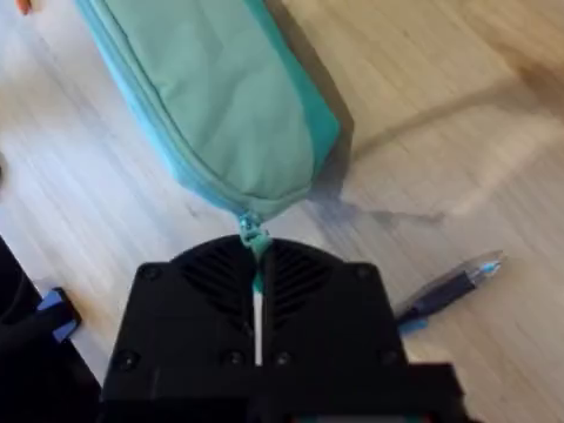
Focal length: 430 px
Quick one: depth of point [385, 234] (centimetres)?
26.3cm
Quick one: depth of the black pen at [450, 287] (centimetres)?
24.5cm
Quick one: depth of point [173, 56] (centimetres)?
19.8cm
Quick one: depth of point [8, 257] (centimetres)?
128.3cm
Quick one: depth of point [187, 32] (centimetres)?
20.2cm
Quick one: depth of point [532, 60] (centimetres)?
21.0cm
